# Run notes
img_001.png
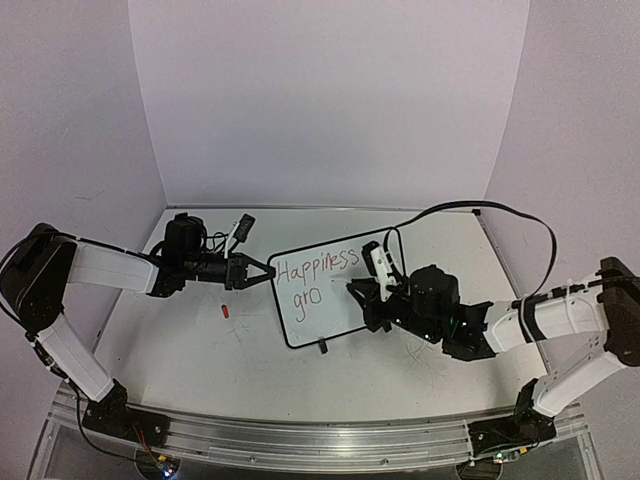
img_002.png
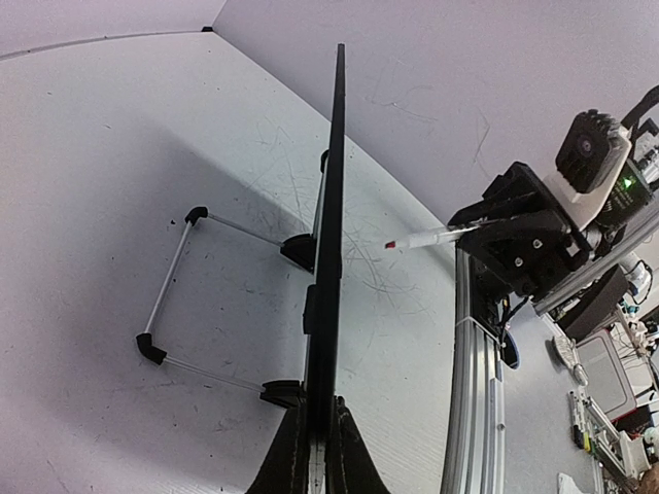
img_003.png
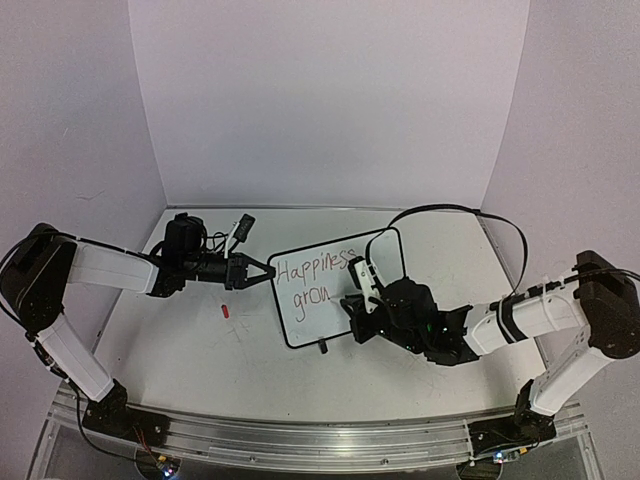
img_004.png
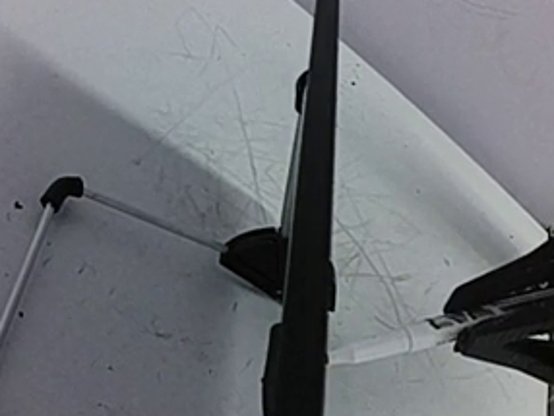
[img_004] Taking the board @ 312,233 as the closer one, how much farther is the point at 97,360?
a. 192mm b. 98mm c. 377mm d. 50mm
a
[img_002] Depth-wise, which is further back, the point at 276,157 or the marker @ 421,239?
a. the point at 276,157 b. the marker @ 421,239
a
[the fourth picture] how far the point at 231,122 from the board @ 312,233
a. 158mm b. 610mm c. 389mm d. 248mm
c
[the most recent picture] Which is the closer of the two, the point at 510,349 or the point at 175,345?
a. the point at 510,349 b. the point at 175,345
a
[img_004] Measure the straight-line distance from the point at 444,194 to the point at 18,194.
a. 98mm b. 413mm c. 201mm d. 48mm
b
